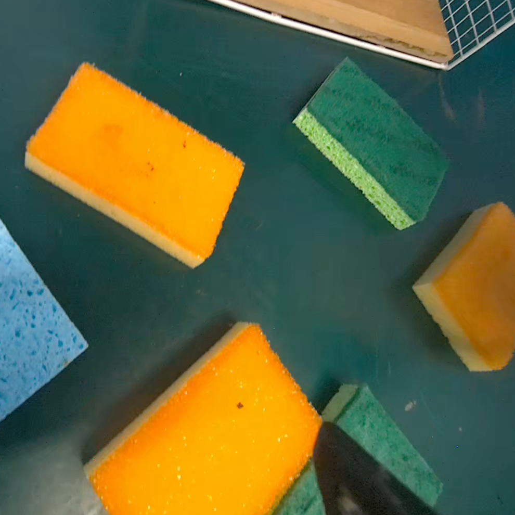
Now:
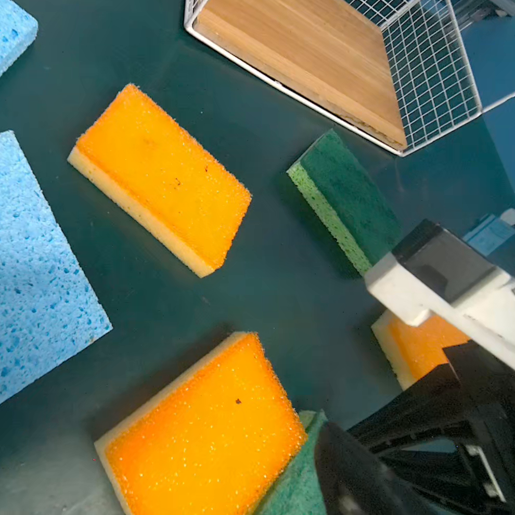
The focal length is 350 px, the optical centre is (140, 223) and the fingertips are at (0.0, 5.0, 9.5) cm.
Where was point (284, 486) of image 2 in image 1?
[302, 489]
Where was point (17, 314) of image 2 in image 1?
out of view
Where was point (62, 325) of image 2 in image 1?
[30, 352]
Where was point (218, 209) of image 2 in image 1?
[203, 189]
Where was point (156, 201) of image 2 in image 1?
[126, 194]
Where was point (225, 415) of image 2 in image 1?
[225, 423]
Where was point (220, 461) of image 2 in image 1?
[222, 473]
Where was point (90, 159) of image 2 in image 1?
[45, 162]
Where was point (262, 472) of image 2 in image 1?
[273, 479]
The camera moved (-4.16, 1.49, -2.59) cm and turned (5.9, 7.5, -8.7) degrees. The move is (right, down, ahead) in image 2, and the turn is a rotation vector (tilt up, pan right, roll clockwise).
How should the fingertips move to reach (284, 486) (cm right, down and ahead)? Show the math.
Same point in image 1: (302, 489)
Lens distortion: small
Without the rotation = (302, 489) rotated by (-5.9, -7.5, 8.7) degrees = (216, 556)
Shift in y = 556 − 486 = 70 px
Pixels from centre = 556 − 223 = 333 px
Depth = (focal length × move down − pixels from centre × move ahead) ÷ shift = (350 × 1.49 − 333 × (-2.59)) ÷ 70 = (521.5 − (-862.47)) ÷ 70 = 1383.97 ÷ 70 = 19.8 cm
Right of the camera ≈ 8.2 cm
Down from the camera ≈ 13.9 cm
From the fingertips = (right, down, depth) − fingertips = (8.2, 13.9, 19.8) − (0.0, 5.0, 9.5) = (8.2, 8.9, 10.3) cm
Is that point where the fingertips would close? no
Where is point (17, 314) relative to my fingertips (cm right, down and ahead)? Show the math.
Same point in image 1: out of view, so can't triangulate
Depth ≈ 16.7 cm
Right of the camera ≈ -5.9 cm
Down from the camera ≈ 4.0 cm
From the fingertips = (right, down, depth) − fingertips = (-5.9, 4.0, 16.7) − (0.0, 5.0, 9.5) = (-5.9, -1.0, 7.2) cm
Is that point where the fingertips would close? no
